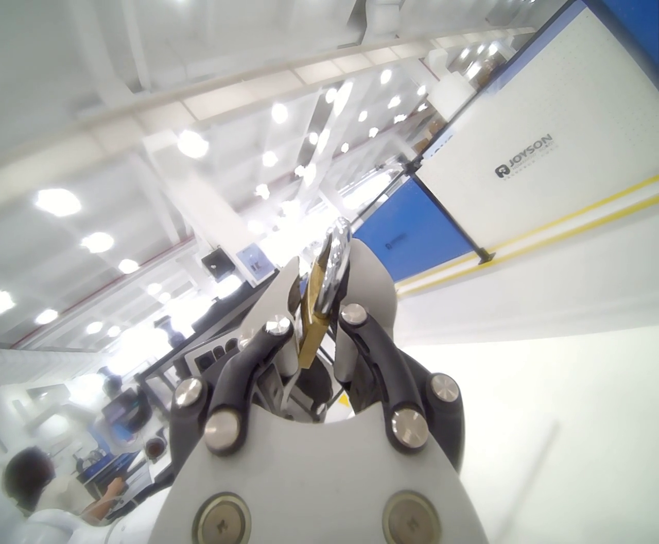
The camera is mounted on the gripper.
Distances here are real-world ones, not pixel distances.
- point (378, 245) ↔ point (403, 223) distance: 1.9ft
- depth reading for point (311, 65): 10.3ft
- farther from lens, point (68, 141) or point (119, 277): point (119, 277)
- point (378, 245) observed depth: 10.9ft
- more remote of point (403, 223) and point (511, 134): point (403, 223)
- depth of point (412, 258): 9.9ft
